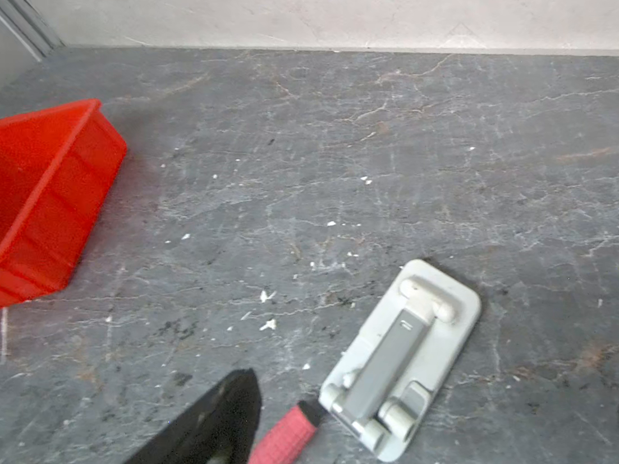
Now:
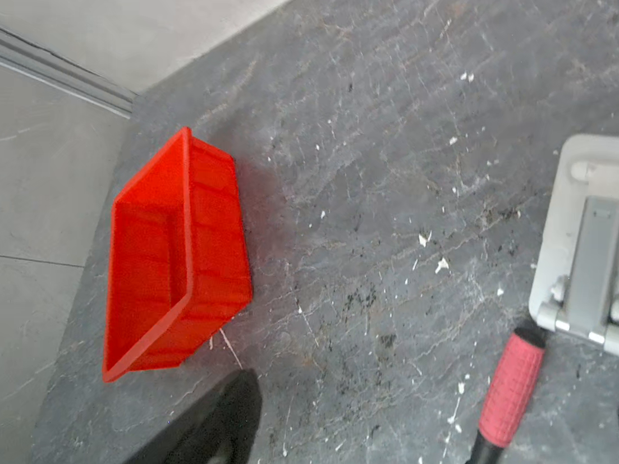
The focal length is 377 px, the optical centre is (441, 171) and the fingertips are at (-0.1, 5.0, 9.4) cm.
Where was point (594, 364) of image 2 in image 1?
[351, 457]
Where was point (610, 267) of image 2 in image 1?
[394, 372]
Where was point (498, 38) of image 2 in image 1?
[401, 163]
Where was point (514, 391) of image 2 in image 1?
[271, 457]
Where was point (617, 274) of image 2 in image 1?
[398, 380]
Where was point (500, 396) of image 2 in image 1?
[257, 459]
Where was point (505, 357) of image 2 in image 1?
[279, 424]
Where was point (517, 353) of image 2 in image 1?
[290, 422]
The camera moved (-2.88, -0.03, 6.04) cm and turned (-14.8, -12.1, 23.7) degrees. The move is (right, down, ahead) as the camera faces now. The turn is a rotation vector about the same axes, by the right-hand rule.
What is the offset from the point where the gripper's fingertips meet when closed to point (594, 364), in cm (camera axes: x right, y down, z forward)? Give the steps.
Match in image 1: (351, 457)
Lens distortion: small, but non-square pixels can throw off triangulation
Depth ~ 20.5 cm
Right of the camera ~ 8.4 cm
Down from the camera ~ 9.9 cm
From the fingertips = (right, down, depth) - fingertips = (8.4, 9.9, 20.5) - (-0.1, 5.0, 9.4) = (8.5, 4.9, 11.1) cm
Between the fingers? no
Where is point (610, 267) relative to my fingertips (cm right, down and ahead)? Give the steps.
Match in image 1: (394, 372)
Lens distortion: small, but non-square pixels can throw off triangulation
Depth ~ 19.4 cm
Right of the camera ~ 8.8 cm
Down from the camera ~ 4.7 cm
From the fingertips = (right, down, depth) - fingertips = (8.8, 4.7, 19.4) - (-0.1, 5.0, 9.4) = (8.9, -0.3, 10.0) cm
Between the fingers? no
